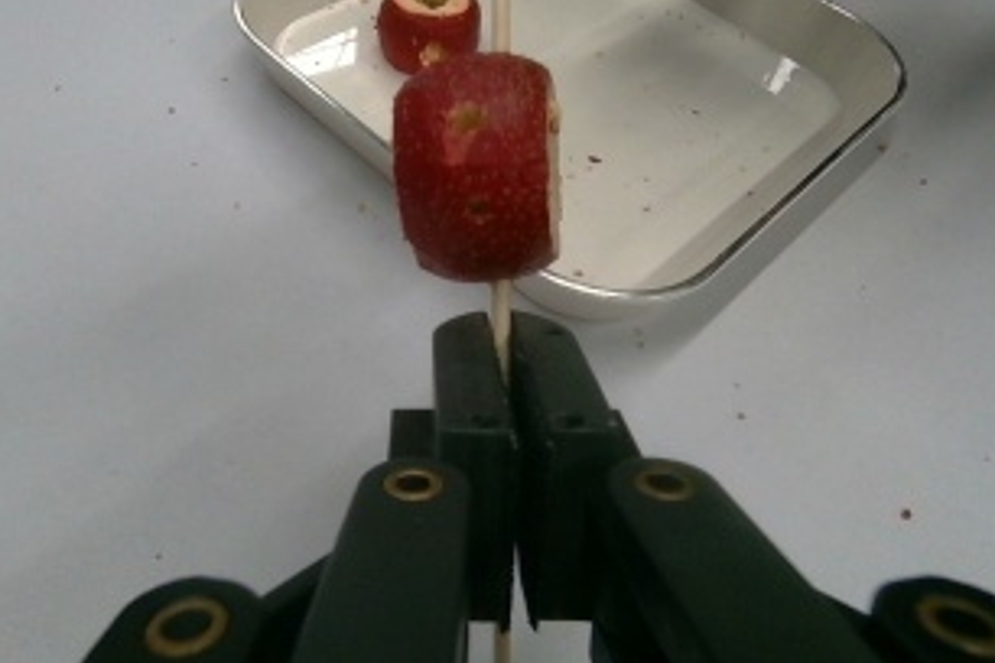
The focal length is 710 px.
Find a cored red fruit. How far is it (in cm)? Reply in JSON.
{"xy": [430, 8], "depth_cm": 20.1}
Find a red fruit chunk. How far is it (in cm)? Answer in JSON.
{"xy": [476, 177], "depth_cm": 7.5}
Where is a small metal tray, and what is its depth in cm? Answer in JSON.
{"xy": [729, 86], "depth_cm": 21.2}
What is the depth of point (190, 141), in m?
0.184
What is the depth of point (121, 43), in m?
0.204
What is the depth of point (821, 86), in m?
0.217
